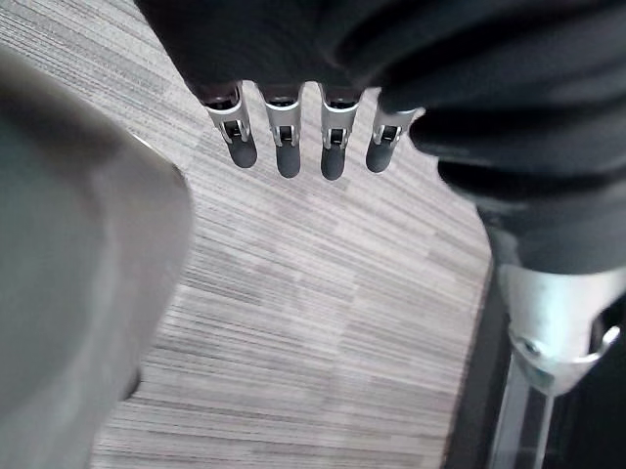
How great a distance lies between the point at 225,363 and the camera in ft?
1.970

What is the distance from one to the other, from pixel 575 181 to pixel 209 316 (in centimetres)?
60.4

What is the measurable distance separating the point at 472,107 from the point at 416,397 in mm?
954

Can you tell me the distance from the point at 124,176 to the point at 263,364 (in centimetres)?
56.3

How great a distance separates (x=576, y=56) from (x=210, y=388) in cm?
67.6

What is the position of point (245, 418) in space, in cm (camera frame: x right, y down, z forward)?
(-15.8, 36.4, 62.0)

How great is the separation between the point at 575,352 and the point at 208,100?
0.165m

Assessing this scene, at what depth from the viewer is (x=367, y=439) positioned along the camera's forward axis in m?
0.774

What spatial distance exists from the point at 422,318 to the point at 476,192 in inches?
33.60

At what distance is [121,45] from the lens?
51.4 cm

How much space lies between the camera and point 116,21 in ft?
1.672

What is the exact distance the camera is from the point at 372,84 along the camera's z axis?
0.230 feet

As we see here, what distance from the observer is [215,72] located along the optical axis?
0.261 feet

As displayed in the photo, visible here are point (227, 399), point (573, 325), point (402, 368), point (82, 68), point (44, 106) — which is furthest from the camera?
point (402, 368)

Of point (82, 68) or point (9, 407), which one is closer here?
point (9, 407)

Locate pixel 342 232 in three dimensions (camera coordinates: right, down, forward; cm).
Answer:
(5.1, -2.8, 73.4)

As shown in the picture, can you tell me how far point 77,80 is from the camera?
0.486 meters

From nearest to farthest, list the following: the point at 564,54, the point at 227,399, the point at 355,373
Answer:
the point at 564,54
the point at 227,399
the point at 355,373

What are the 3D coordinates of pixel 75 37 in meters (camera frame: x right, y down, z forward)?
(-0.405, -0.338, 0.484)

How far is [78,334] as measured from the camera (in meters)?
0.141

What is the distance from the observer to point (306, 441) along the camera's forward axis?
0.689m

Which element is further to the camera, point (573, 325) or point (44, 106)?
point (44, 106)

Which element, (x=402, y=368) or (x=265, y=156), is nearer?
(x=265, y=156)
